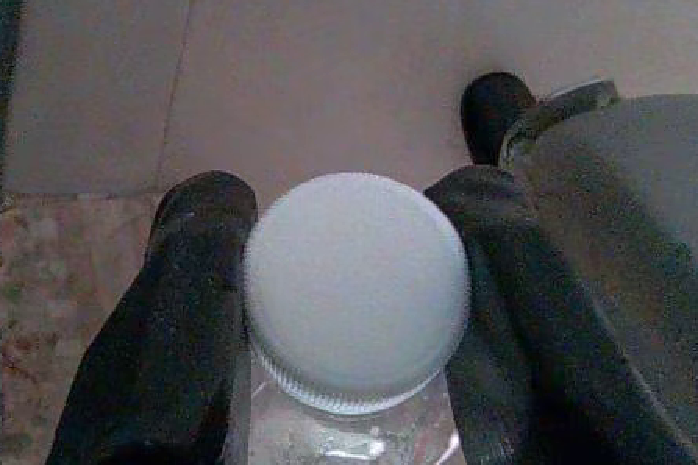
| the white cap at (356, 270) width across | 1 in |
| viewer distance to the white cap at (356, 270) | 3 in |
